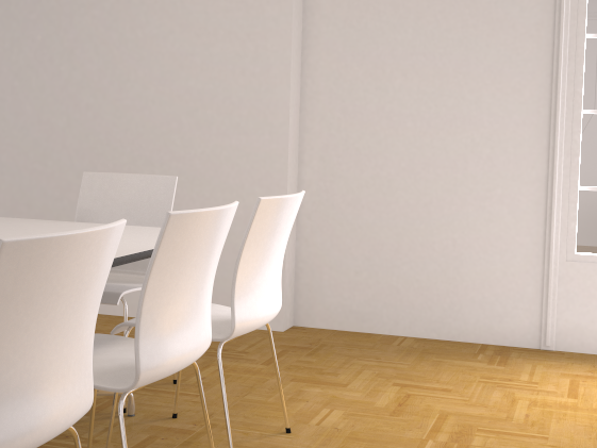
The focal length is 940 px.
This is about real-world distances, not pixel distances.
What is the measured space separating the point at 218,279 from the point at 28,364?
3579 millimetres

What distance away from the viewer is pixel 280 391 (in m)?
3.60

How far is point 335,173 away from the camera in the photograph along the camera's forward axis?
5437mm

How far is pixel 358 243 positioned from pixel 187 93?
4.33 feet

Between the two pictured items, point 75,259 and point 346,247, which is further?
point 346,247

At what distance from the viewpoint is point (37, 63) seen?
5780 millimetres

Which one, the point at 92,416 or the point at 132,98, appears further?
the point at 132,98

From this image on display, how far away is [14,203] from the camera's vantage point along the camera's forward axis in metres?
5.91

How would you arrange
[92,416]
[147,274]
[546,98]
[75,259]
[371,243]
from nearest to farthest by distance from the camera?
1. [75,259]
2. [147,274]
3. [92,416]
4. [546,98]
5. [371,243]

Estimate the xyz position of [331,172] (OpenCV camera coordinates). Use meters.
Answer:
(0.19, -0.30, 5.45)

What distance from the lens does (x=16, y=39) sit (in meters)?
5.81

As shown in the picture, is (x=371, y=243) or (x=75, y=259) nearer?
(x=75, y=259)

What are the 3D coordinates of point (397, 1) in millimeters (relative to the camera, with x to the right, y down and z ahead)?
(556, -1249, 5243)

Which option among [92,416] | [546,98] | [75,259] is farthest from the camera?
[546,98]

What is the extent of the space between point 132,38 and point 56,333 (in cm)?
382

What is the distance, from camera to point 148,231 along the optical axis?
3817mm

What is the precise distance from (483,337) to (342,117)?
147 cm

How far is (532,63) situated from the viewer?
5.04m

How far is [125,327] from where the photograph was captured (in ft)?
10.8

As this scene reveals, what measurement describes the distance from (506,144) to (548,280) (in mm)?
772

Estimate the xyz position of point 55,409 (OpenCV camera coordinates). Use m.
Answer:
(-0.52, 0.40, 2.05)

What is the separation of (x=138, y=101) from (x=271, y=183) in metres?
0.96

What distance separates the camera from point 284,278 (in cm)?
539
